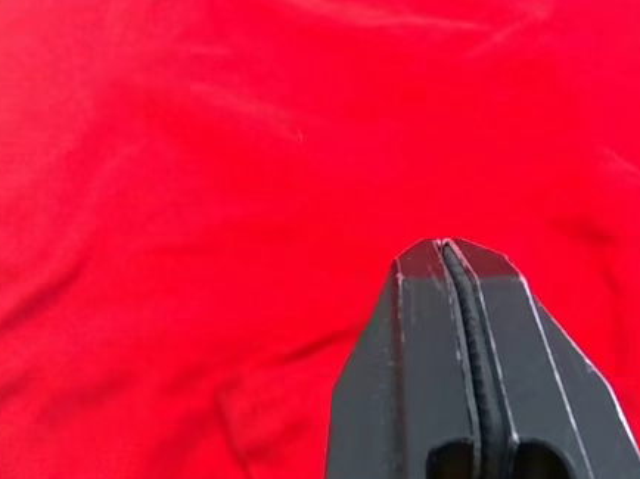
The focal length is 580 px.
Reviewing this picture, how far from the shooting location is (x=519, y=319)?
6.5 cm

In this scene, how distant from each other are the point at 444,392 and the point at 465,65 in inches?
5.90

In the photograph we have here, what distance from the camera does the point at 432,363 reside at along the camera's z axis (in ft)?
0.206

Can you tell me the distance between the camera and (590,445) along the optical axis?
0.059 m

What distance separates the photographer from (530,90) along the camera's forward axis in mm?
175

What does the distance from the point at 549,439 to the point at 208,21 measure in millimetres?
234

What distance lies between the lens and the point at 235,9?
24.7 centimetres

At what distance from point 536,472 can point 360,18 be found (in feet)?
0.576

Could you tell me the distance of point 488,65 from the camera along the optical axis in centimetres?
18.3

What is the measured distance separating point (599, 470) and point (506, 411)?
0.037ft

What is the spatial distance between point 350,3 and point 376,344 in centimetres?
18.0

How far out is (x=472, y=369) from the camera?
0.199 feet

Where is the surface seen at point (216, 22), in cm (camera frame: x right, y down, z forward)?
(-4.4, -9.2, 24.7)

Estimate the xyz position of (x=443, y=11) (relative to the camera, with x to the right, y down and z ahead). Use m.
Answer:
(0.045, -0.083, 0.205)

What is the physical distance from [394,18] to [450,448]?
0.172m

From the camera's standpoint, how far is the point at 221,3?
0.253 m

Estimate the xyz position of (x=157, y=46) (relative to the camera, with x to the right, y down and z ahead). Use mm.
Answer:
(-68, -81, 246)

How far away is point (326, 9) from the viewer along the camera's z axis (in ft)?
0.706
